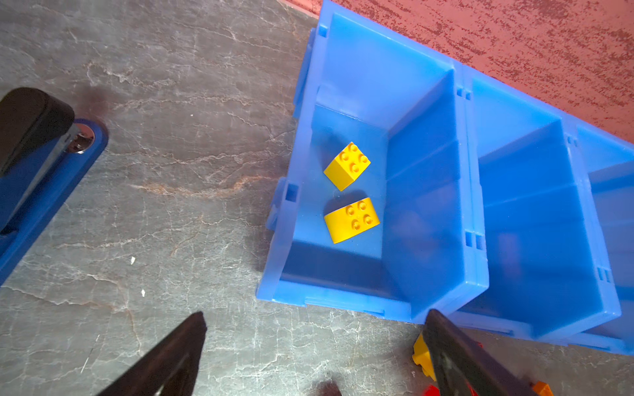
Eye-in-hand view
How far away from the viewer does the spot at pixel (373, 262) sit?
263 mm
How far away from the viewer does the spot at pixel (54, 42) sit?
231 mm
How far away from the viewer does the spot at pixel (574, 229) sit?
226 mm
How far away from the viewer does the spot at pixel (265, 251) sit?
236 mm
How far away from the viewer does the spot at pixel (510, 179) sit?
294 mm
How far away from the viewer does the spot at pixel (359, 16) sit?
203 mm
